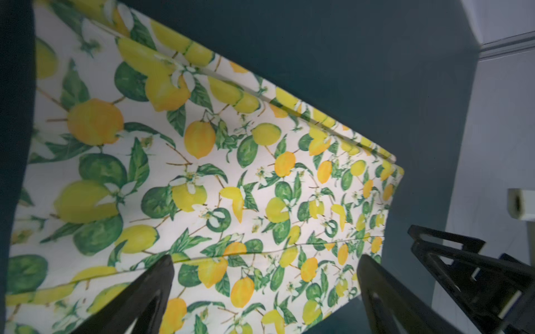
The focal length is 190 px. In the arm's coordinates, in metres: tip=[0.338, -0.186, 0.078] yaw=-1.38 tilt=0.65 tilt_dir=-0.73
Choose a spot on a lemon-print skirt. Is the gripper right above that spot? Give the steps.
Lemon-print skirt: at (182, 161)
Where the gripper would land: (221, 226)
Offset right in the picture ≈ -0.025 m
Offset up in the picture ≈ 0.048 m
Picture right, in the arm's axes = (cos(yaw), sin(yaw)) = (cos(-1.38), sin(-1.38)) = (0.190, -0.982)
Picture up, in the arm's axes = (-sin(yaw), cos(yaw)) = (0.982, 0.190)
Move = offset right × picture right + offset up × picture up = -0.025 × (0.190, -0.982) + 0.048 × (0.982, 0.190) = (0.042, 0.034) m
Goal = tip + move = (0.338, -0.186) + (0.042, 0.034) = (0.380, -0.152) m
Length of the move = √(0.042² + 0.034²) = 0.054 m
Lined up (within 0.02 m)? 0.054 ≥ 0.02, so no
